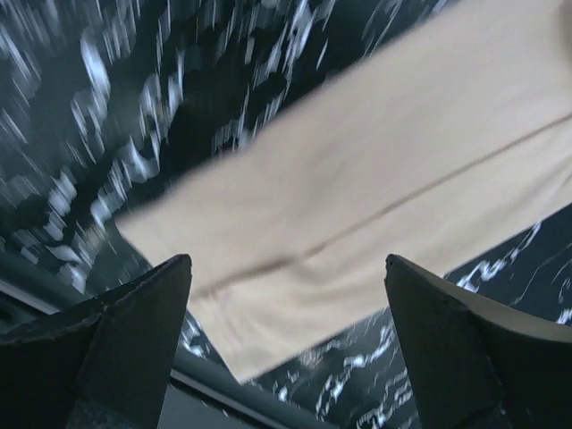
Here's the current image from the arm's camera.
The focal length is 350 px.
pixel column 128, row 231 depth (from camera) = 30.5cm
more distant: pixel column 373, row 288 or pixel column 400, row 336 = pixel column 373, row 288
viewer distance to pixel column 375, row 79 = 29.0cm
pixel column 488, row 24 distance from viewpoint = 28.6cm
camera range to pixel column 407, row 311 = 12.2cm
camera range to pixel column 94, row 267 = 31.0cm
